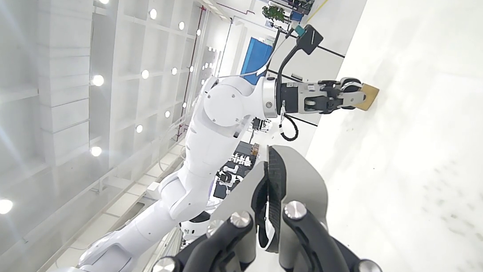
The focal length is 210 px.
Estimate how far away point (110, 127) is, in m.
4.100
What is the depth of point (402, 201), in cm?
25.9
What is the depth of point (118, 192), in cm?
480.1
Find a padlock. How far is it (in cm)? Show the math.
Position in the image: (368, 96)
Edge pixels: (360, 109), (371, 86)
Size in the image = √((371 - 360)² + (109 - 86)²) = 25 px
Real size ≈ 4.4 cm
Depth = focal length × real size / size in the image = 210 × 4.4 / 25 = 37.0 cm
